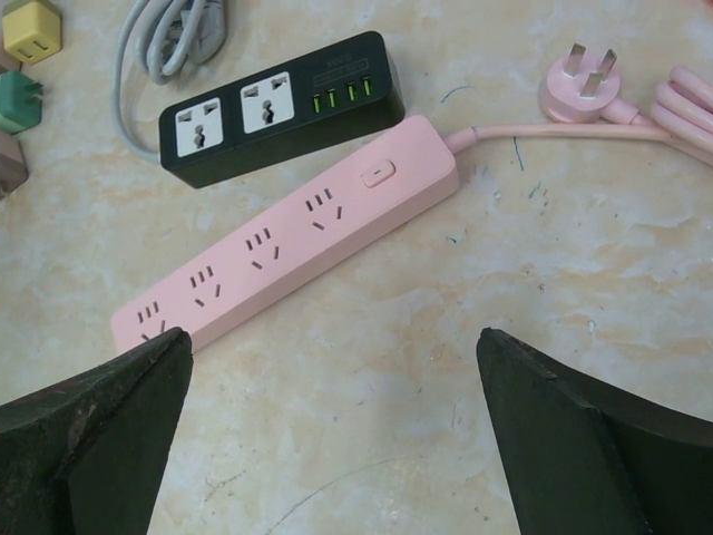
Compared with the pink power strip at [393, 178], does the plug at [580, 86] have more room between it and the photo's top edge?
no
If the plug is dragged toward the black power strip at [319, 100], which side of the plug leads, right or left?
left
Working left-to-right across the frame, which of the plug and the black power strip at [319, 100] gets handled last, the black power strip at [319, 100] or the plug?
the plug
